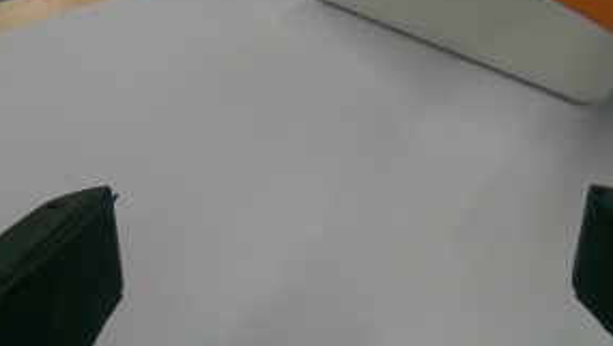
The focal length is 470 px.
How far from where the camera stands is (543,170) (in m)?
0.287

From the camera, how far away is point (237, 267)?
0.217 m

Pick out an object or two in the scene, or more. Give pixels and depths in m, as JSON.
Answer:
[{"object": "bin", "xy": [465, 3], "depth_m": 0.351}]

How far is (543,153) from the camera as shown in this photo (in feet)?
0.981

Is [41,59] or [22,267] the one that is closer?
[22,267]

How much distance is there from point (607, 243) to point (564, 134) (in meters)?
0.265

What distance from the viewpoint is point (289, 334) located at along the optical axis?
7.69 inches

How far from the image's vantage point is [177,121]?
0.291m

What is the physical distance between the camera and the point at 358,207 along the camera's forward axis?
25.1 centimetres

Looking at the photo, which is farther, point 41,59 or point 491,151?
point 41,59

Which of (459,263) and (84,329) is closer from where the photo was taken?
(84,329)

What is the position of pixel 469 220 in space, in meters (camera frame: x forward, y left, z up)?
(0.252, -0.087, -0.025)

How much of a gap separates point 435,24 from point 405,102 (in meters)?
0.091

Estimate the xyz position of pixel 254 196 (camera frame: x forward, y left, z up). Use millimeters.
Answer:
(250, 28, -13)

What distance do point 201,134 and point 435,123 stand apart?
15.3 cm

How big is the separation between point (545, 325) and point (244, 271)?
137 millimetres

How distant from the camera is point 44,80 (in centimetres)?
30.9

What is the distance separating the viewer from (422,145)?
0.967 feet
